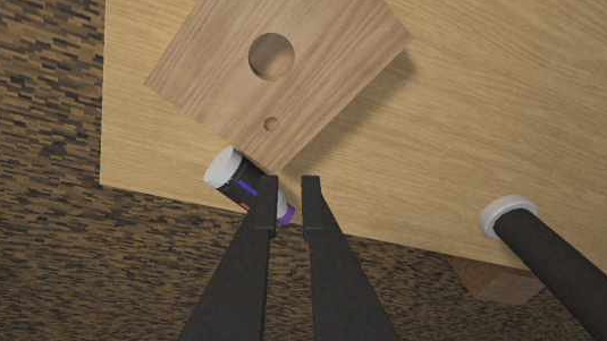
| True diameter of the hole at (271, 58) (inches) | 1.9 |
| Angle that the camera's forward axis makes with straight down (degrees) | 35 |
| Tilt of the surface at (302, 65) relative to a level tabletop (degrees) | 0 |
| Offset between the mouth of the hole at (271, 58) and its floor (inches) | 0.9 |
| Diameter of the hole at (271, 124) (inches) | 0.7 |
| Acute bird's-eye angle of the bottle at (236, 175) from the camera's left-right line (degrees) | 49 |
